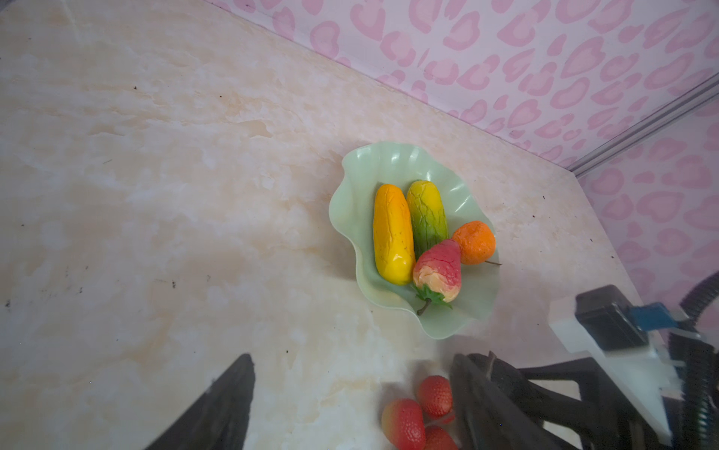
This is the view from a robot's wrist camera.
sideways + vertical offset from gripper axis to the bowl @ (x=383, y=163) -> Right 45 millimeters and up 7 millimeters.
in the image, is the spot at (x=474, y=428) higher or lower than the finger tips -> Lower.
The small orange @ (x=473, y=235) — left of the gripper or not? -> Nope.
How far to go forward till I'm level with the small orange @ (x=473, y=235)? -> 200 millimeters.
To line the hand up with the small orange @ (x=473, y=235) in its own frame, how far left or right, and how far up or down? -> Right 148 millimeters and down 58 millimeters.
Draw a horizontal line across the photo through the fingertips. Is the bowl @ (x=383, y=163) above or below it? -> Above.
